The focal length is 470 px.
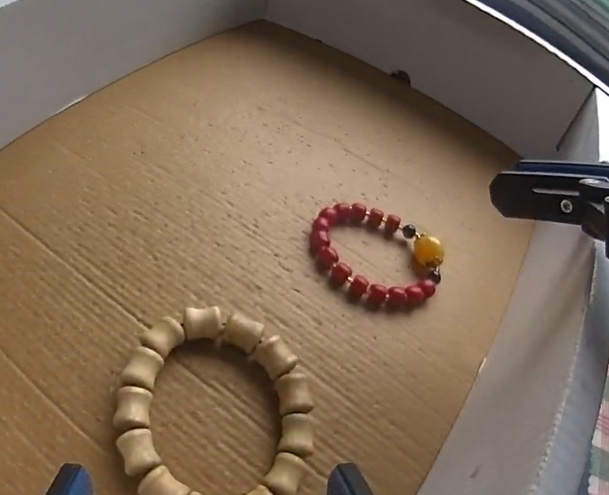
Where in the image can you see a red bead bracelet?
(371,265)

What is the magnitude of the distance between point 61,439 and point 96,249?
0.309ft

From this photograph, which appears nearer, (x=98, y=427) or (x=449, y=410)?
(x=98, y=427)

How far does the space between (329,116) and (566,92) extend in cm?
18.7

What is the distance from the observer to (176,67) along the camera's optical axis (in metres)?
0.328

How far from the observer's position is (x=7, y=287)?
0.611 ft

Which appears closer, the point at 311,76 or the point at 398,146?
the point at 398,146

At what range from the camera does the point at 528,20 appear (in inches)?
22.16

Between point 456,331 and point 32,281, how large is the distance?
0.685ft

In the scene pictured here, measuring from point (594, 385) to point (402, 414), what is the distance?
0.090 m

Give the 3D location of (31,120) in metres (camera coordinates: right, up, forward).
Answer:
(-0.167, 0.091, 0.259)

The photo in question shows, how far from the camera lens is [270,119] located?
0.999 ft

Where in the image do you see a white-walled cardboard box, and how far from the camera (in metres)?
[135, 41], 0.307 metres

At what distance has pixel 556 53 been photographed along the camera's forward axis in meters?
0.297

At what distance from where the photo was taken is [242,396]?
0.182 meters

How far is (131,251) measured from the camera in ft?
0.700

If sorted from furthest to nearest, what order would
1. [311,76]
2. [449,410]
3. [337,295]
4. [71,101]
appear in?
1. [311,76]
2. [71,101]
3. [337,295]
4. [449,410]

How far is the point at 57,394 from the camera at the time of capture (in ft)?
0.528

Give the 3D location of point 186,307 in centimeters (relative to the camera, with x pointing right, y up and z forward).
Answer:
(-5.1, -2.6, 20.0)
